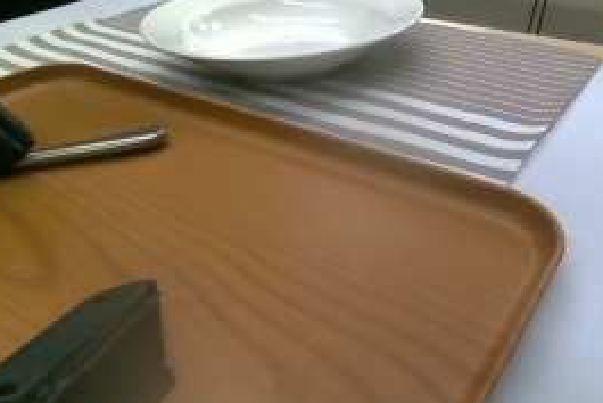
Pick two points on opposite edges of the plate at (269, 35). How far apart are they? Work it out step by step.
Physical span ≈ 17.4 cm
Edges: (142, 36), (392, 36)
Apparent span = 392 - 142 = 250 px
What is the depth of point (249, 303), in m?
0.188
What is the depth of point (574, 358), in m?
0.172
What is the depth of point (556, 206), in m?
0.236
